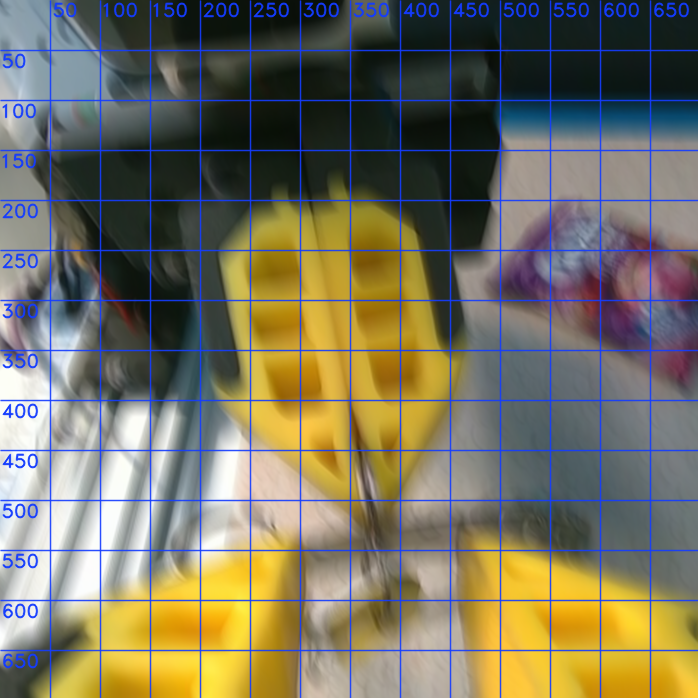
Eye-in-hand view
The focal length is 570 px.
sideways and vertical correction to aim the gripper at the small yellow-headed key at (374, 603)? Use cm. 0.2 cm left and 2.0 cm down.
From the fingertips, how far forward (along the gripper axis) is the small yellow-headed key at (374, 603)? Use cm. Around 0.9 cm forward.
